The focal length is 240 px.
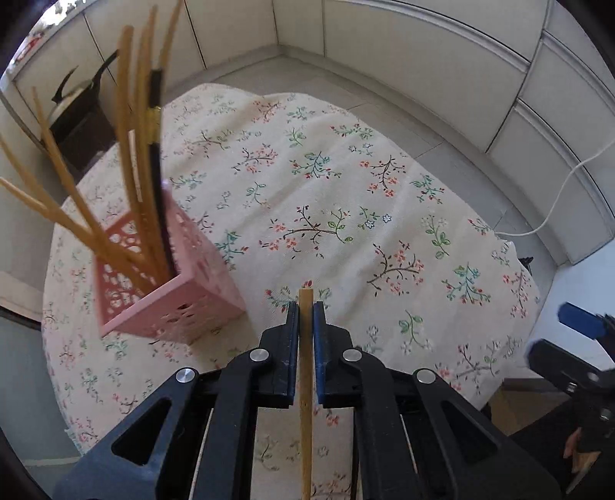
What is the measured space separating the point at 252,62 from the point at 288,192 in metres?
1.198

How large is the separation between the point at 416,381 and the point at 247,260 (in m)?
0.178

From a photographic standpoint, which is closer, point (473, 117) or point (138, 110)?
point (138, 110)

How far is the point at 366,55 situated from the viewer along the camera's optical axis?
0.598m

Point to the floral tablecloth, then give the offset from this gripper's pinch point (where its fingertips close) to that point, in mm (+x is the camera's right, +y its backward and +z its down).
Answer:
[346, 215], offset (37, -94, -69)

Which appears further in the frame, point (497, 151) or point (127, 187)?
point (497, 151)

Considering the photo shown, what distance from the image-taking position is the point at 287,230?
0.221 metres

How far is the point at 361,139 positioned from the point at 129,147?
25.3 cm

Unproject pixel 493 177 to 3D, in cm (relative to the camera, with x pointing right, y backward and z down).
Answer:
(57.0, -53.6, -22.6)

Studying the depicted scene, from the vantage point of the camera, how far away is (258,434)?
0.150 metres

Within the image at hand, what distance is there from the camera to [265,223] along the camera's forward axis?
0.227 meters

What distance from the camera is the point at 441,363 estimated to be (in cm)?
16.3

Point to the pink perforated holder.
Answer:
(169, 285)

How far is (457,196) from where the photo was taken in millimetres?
228

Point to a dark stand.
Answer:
(93, 133)

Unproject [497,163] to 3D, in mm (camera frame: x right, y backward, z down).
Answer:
(532, -473, -247)

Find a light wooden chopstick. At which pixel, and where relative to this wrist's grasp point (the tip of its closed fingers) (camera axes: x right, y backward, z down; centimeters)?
(306,404), offset (-0.1, 1.4, 5.3)

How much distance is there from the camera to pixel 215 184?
9.94 inches

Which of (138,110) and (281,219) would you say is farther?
(281,219)

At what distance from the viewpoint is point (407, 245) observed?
20.8cm

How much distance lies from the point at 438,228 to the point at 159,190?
0.780 ft
